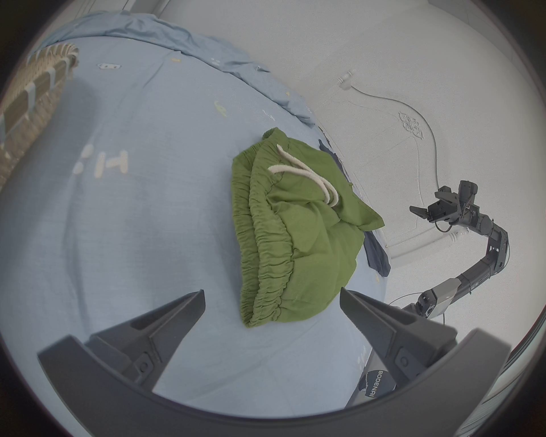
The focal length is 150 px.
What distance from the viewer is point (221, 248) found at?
12.9 cm

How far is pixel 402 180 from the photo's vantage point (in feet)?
2.246

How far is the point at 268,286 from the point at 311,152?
20.4 cm

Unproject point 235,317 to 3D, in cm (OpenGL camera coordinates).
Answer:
(-3.1, -8.3, -10.8)

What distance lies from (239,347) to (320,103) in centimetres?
153.1

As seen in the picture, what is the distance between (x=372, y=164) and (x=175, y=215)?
106.0 centimetres

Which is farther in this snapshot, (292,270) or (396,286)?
(396,286)

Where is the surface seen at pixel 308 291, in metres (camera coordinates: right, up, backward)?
(0.034, -0.069, -0.129)

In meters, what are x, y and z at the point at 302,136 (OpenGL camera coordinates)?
(0.118, 0.326, -0.536)

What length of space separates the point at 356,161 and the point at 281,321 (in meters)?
1.059

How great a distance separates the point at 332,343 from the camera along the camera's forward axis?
0.162 m

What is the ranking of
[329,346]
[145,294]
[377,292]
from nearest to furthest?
[145,294] → [329,346] → [377,292]

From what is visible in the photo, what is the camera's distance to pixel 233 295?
116mm

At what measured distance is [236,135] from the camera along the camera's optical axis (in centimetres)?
22.5

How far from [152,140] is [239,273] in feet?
0.535

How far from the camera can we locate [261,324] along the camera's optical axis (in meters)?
0.109

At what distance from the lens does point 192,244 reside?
0.112 meters

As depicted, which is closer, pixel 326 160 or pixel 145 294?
pixel 145 294

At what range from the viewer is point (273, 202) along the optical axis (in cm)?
13.5

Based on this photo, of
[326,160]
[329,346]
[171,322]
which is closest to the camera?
[171,322]

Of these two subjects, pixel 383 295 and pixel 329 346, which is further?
pixel 383 295

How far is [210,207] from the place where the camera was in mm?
139

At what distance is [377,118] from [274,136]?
1.055 metres
